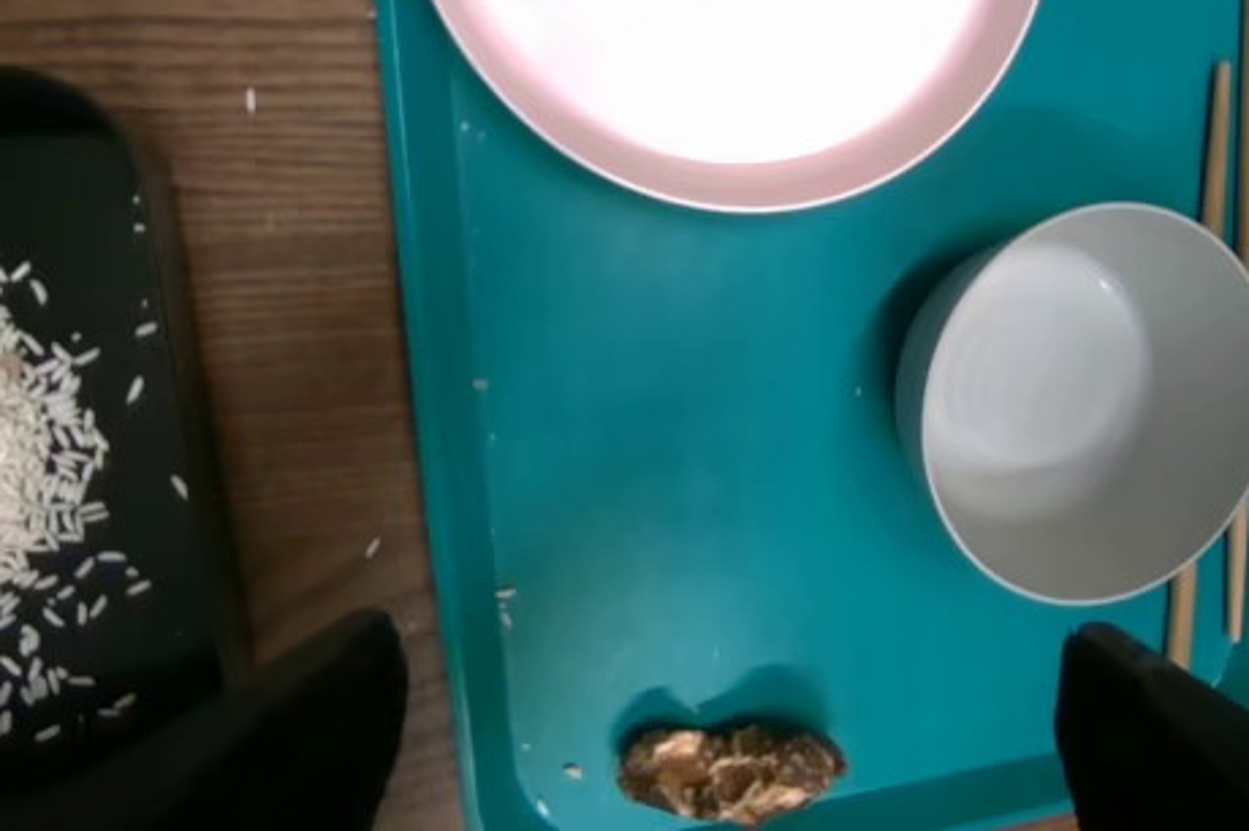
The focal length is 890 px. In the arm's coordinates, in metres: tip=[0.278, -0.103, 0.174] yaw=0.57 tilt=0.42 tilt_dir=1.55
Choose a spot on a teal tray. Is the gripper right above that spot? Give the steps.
Teal tray: at (674, 490)
Spot straight below the gripper: (590, 390)
Offset right in the picture ≈ 0.025 m
Offset up in the picture ≈ -0.033 m
Picture right, in the arm's axes = (cos(yaw), sin(yaw)) = (cos(0.57), sin(0.57)) = (0.842, 0.540)
Picture up, in the arm's axes = (-sin(yaw), cos(yaw)) = (-0.540, 0.842)
Move = offset right × picture right + offset up × picture up = 0.025 × (0.842, 0.540) + (-0.033) × (-0.540, 0.842) = (0.039, -0.014) m
Goal = tip + move = (0.278, -0.103) + (0.039, -0.014) = (0.317, -0.117) m
Length of the move = √(0.039² + (-0.014)²) = 0.041 m
Lined up (within 0.02 m)? 0.041 ≥ 0.02, so no
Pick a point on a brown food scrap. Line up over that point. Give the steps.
Brown food scrap: at (748, 775)
Spot straight below the gripper: (590, 390)
Offset right in the picture ≈ 0.046 m
Offset up in the picture ≈ -0.121 m
Picture right, in the arm's axes = (cos(yaw), sin(yaw)) = (cos(0.57), sin(0.57)) = (0.842, 0.540)
Picture up, in the arm's axes = (-sin(yaw), cos(yaw)) = (-0.540, 0.842)
Move = offset right × picture right + offset up × picture up = 0.046 × (0.842, 0.540) + (-0.121) × (-0.540, 0.842) = (0.104, -0.077) m
Goal = tip + move = (0.278, -0.103) + (0.104, -0.077) = (0.382, -0.180) m
Length of the move = √(0.104² + (-0.077)²) = 0.129 m
Lined up already (within 0.02 m)? 0.129 ≥ 0.02, so no
